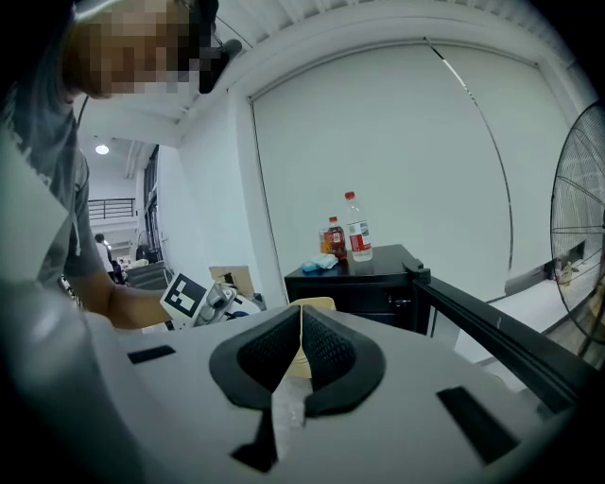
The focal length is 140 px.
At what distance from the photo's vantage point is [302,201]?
3.062 feet

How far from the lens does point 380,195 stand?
0.73 m

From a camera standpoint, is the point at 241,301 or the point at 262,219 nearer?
the point at 241,301

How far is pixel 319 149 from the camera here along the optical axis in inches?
32.59

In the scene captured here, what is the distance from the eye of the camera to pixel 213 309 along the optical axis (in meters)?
0.20

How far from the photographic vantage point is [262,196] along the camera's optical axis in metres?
1.04

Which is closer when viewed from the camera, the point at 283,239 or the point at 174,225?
the point at 283,239

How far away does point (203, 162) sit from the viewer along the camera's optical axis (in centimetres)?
105.8

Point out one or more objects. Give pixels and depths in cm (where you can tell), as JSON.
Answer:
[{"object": "fridge", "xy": [365, 284], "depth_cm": 30.8}, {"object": "container", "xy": [312, 304]}]

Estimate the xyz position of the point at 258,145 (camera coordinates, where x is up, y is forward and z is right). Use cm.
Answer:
(78.6, 101.0, -36.5)

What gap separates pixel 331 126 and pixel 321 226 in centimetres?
66.4

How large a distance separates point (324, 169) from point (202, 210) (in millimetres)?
1100

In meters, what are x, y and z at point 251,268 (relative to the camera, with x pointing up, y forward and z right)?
(-0.189, 0.952, -0.357)

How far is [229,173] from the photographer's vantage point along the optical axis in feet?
3.06

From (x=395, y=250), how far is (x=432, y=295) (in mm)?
293

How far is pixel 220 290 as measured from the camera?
8.35 inches

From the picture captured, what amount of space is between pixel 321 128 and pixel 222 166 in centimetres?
78.3
